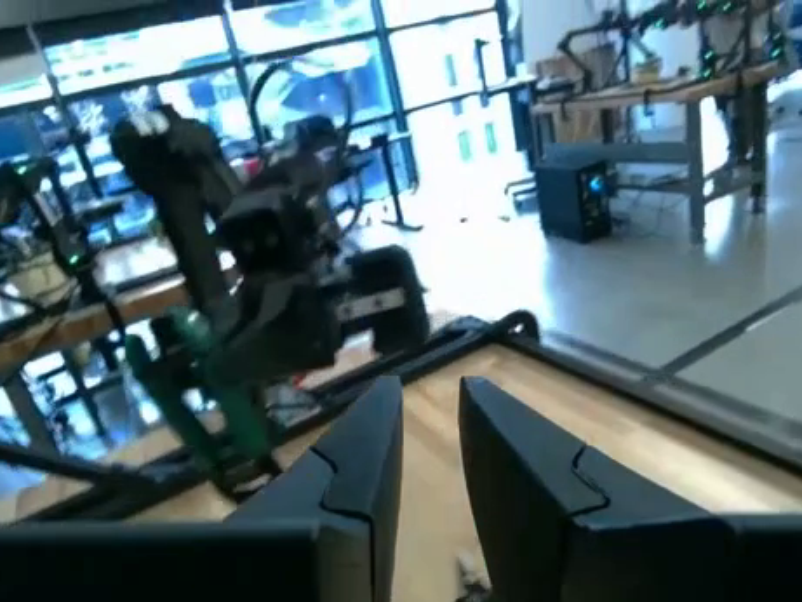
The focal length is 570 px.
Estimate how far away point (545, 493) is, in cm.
6.4
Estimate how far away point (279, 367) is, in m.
0.33
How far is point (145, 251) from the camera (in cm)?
206.5
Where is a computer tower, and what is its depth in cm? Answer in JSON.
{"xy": [573, 193], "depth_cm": 349.5}
